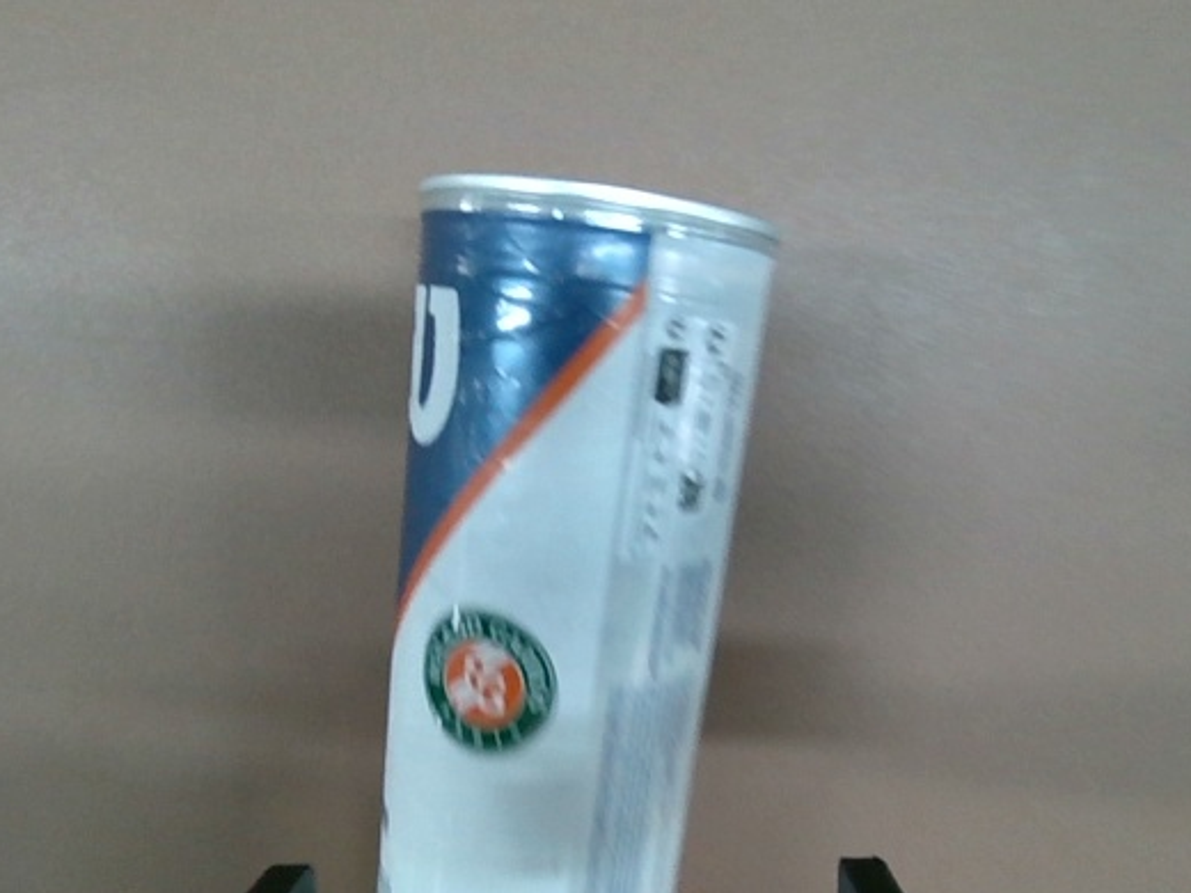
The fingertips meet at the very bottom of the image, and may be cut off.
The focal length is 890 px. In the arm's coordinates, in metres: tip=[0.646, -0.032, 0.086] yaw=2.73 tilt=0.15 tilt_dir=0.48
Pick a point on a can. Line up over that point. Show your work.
Can: pixel (589, 314)
Where the gripper would land: (587, 842)
Gap right in the image: about 0.004 m
Gap up in the image: about 0.101 m
Image right, in the arm's axes = (cos(yaw), sin(yaw)) = (cos(2.73), sin(2.73)) = (-0.916, 0.400)
Image up, in the arm's axes = (-sin(yaw), cos(yaw)) = (-0.400, -0.916)
Move = gap right * image right + gap up * image up = 0.004 * (-0.916, 0.400) + 0.101 * (-0.400, -0.916) = (-0.044, -0.091) m
New position = tip + move = (0.646, -0.032) + (-0.044, -0.091) = (0.602, -0.123) m
Length of the move = sqrt((-0.044)^2 + (-0.091)^2) = 0.101 m
Already lined up (within 0.02 m)? 0.101 >= 0.02, so no
